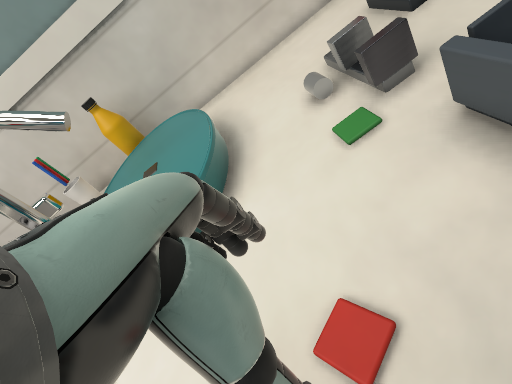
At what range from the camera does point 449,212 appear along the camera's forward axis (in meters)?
0.281

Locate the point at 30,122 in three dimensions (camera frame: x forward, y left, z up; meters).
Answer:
(0.524, 0.383, 0.118)

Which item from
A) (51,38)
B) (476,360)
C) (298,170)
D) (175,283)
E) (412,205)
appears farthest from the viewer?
(51,38)

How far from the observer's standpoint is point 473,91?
29.9 centimetres

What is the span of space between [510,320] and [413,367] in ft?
0.238

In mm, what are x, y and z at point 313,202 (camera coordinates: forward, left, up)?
(393, -73, -13)

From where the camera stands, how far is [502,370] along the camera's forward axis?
7.73 inches

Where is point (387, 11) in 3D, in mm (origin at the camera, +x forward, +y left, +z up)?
(610, -260, 358)

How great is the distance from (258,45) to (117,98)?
0.425 metres

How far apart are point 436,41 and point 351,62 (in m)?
0.122

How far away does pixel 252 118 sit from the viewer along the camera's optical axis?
66.6cm

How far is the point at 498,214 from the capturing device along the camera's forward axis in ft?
0.839

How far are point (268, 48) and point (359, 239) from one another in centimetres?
73.4

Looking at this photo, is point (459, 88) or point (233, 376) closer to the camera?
point (233, 376)

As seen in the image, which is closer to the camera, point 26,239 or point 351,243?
point 26,239

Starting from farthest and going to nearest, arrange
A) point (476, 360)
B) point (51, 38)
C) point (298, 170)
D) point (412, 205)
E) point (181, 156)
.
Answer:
point (51, 38), point (181, 156), point (298, 170), point (412, 205), point (476, 360)

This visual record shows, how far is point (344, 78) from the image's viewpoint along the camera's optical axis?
544 millimetres

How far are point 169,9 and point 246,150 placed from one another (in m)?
0.474

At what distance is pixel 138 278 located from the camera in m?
0.071

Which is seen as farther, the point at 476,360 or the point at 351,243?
the point at 351,243

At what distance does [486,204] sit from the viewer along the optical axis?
0.266 metres

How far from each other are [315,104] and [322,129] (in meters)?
0.084

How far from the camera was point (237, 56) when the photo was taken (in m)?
0.878
